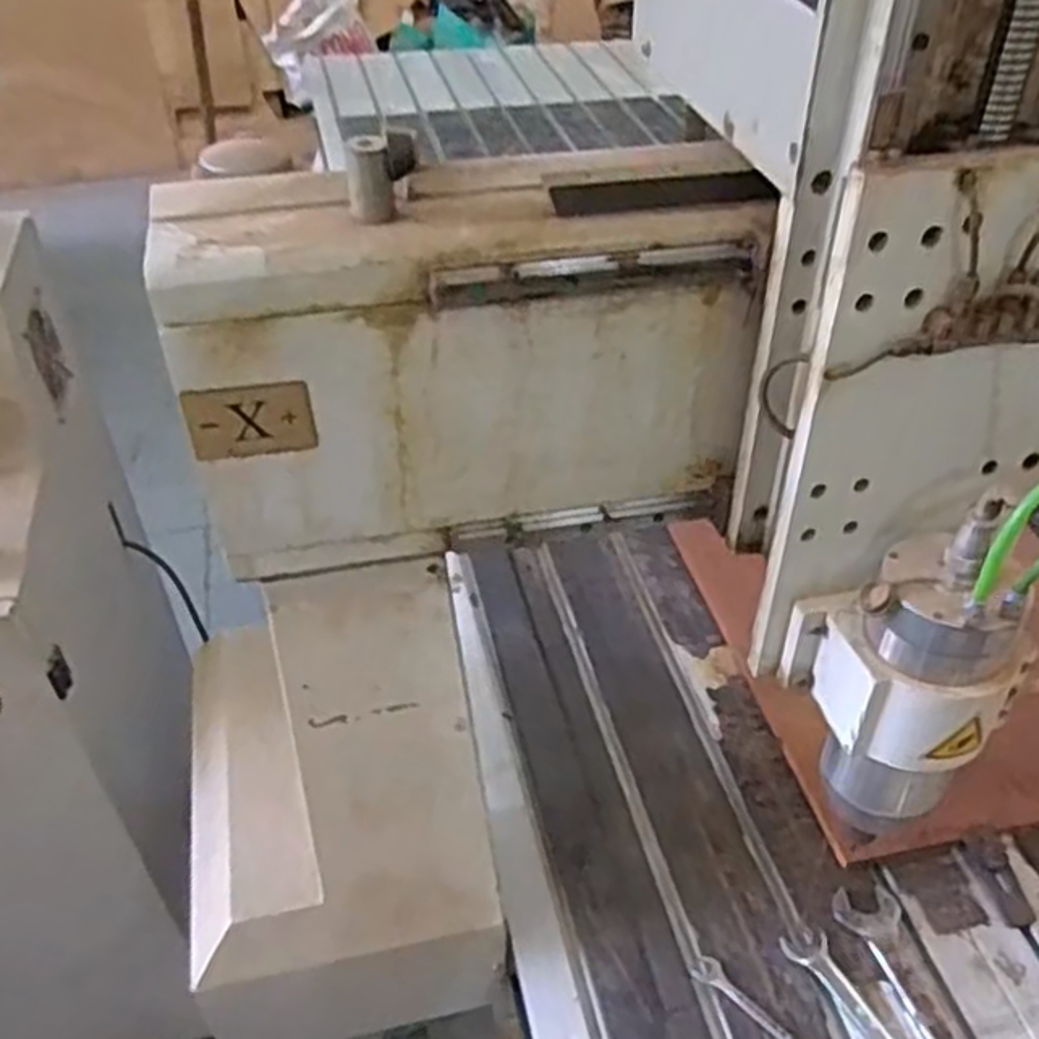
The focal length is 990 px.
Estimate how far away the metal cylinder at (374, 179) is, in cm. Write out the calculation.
Endpoints: (364, 135), (375, 225)
Real size ≈ 5.7 cm
Size in the image = √((375 - 364)² + (225 - 135)²) = 91 px
Distance = focal length × real size / size in the image = 990 × 5.7 / 91 = 62.0 cm
